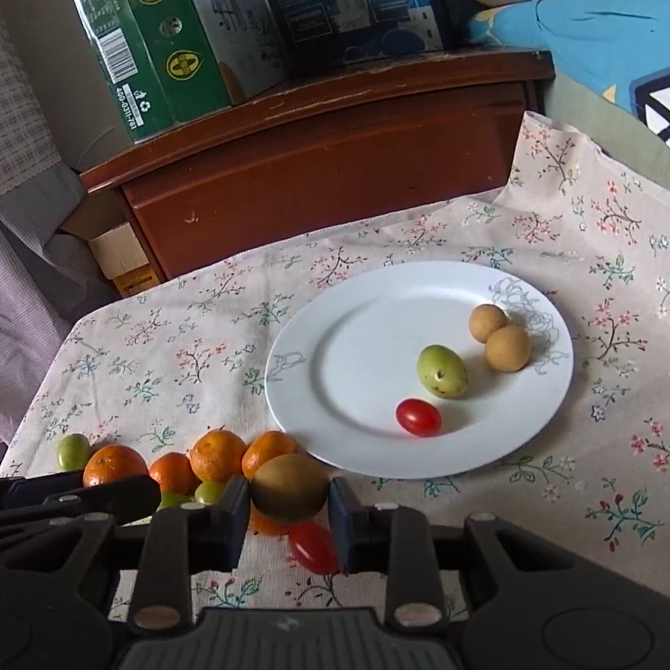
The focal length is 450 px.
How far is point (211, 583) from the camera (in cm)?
21.7
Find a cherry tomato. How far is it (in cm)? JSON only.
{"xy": [418, 417], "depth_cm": 23.1}
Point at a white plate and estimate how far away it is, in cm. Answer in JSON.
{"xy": [352, 351], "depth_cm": 31.0}
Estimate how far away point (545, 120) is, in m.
0.298
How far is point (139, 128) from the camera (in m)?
0.371
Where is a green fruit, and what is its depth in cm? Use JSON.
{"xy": [441, 370], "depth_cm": 23.9}
